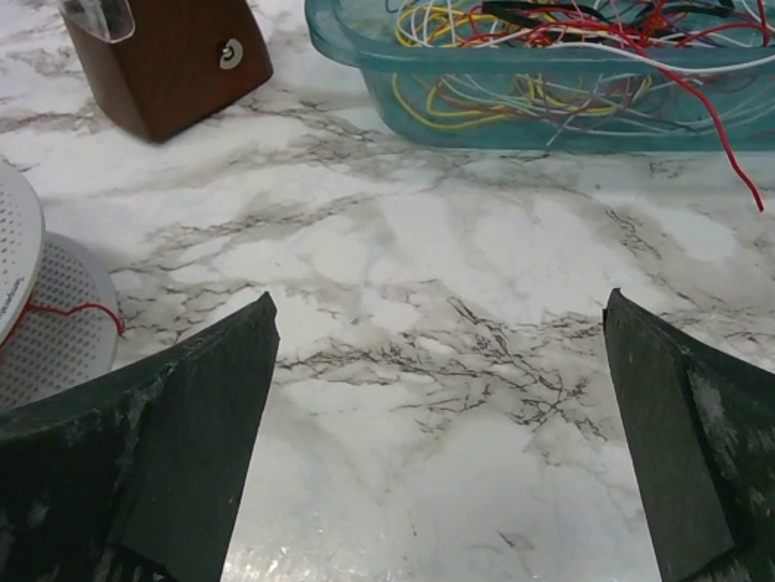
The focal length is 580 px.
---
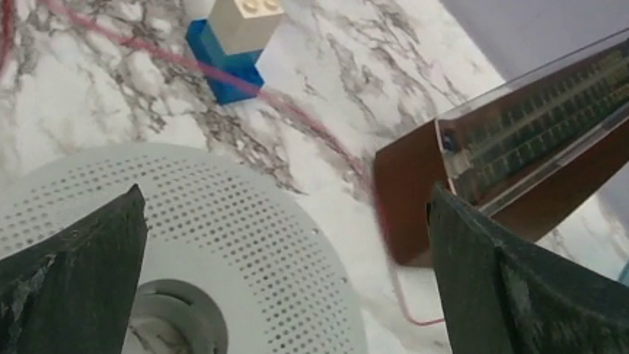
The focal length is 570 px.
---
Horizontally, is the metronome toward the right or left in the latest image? Right
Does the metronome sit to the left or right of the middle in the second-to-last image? Left
